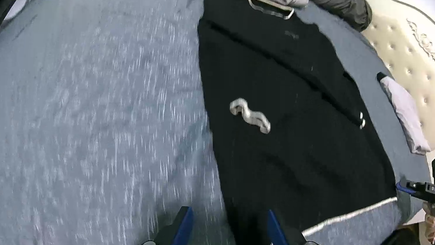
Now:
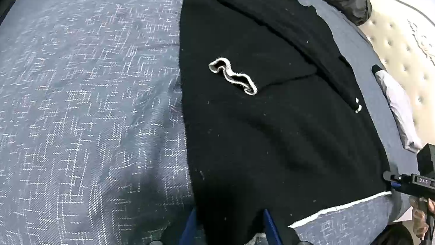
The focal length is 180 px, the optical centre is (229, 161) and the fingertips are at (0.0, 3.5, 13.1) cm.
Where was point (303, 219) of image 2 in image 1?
[310, 228]
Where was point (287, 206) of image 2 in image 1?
[296, 219]
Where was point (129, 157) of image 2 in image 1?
[178, 190]
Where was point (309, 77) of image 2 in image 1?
[315, 103]
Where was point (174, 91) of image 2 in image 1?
[206, 134]
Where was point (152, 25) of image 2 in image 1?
[175, 68]
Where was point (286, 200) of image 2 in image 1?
[297, 215]
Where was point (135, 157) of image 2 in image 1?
[183, 191]
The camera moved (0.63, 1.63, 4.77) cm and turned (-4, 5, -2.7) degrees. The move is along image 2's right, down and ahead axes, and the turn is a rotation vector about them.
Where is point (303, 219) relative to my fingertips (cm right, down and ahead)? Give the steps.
In image 1: (310, 228)
Lens distortion: too large to triangulate
Depth ≈ 15.8 cm
Right of the camera ≈ 7.1 cm
Down from the camera ≈ 5.5 cm
From the fingertips = (right, down, depth) - fingertips = (7.1, 5.5, 15.8) - (0.0, 3.5, 13.1) = (7.1, 2.0, 2.7) cm
Is that point where the fingertips would close? no
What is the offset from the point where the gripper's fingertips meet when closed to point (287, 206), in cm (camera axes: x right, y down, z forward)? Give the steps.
In image 1: (296, 219)
Lens distortion: too large to triangulate
Depth ≈ 15.3 cm
Right of the camera ≈ 5.2 cm
Down from the camera ≈ 4.0 cm
From the fingertips = (right, down, depth) - fingertips = (5.2, 4.0, 15.3) - (0.0, 3.5, 13.1) = (5.2, 0.5, 2.2) cm
Is that point where the fingertips would close? no
